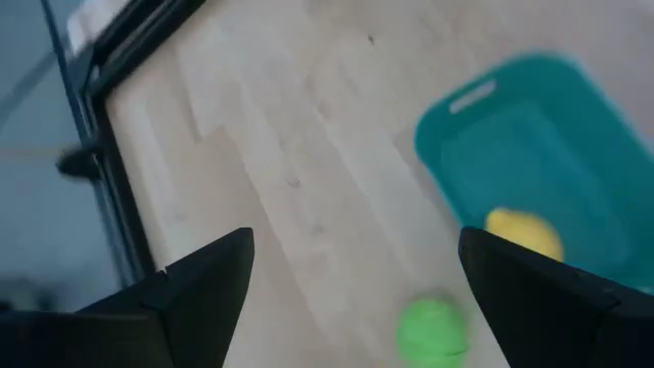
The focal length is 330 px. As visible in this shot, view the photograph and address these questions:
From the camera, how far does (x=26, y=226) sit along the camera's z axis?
6.453 ft

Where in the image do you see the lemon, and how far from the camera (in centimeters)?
(522, 234), 20.1 centimeters

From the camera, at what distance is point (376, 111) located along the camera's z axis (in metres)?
0.291

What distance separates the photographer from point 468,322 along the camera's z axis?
24.4 cm

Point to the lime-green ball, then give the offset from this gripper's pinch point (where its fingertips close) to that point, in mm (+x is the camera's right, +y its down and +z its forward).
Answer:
(431, 329), offset (57, 75, 108)

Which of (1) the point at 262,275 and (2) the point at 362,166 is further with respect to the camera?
(1) the point at 262,275

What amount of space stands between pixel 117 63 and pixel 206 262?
0.453 m

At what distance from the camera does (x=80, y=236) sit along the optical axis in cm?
176.6

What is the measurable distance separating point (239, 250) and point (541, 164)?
0.749ft

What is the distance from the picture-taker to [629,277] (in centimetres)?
20.4

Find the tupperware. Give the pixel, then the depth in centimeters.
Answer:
(542, 143), 23.5 centimeters

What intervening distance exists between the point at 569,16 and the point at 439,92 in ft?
0.336

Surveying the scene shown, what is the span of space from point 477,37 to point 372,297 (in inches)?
9.00

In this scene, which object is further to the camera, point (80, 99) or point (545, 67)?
point (80, 99)

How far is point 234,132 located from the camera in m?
0.350

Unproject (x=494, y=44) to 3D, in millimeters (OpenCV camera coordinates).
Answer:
(130, -113, 259)

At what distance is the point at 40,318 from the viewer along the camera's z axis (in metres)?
0.037

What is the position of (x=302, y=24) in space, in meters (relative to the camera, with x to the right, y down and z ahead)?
(-0.027, -0.164, 0.331)

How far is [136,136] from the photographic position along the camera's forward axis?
40.8cm

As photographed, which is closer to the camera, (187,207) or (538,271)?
(538,271)
